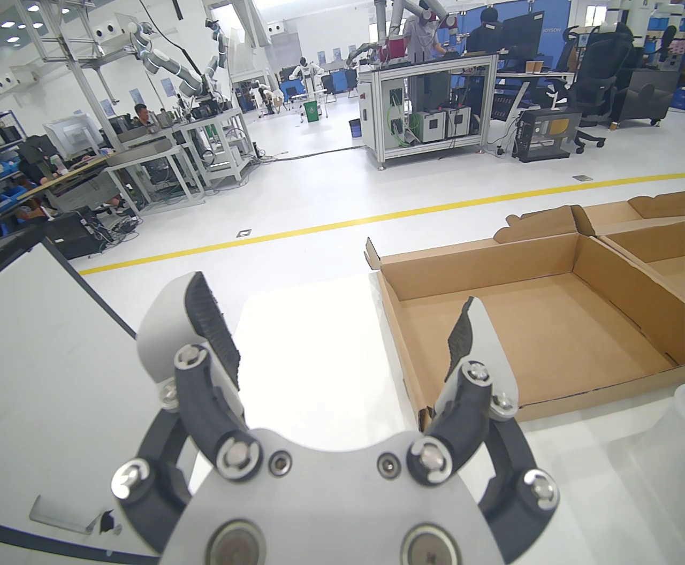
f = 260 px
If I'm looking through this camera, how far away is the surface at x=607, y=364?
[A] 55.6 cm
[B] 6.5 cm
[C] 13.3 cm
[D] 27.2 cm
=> [D] 27.2 cm
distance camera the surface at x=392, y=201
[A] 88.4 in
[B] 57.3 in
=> [A] 88.4 in
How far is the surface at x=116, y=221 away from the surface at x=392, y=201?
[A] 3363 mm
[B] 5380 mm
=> [A] 3363 mm
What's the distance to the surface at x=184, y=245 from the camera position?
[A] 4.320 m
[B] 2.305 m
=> [B] 2.305 m
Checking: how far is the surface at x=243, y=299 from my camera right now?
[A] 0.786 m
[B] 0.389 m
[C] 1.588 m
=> [C] 1.588 m
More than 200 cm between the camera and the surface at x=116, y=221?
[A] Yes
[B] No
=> [A] Yes
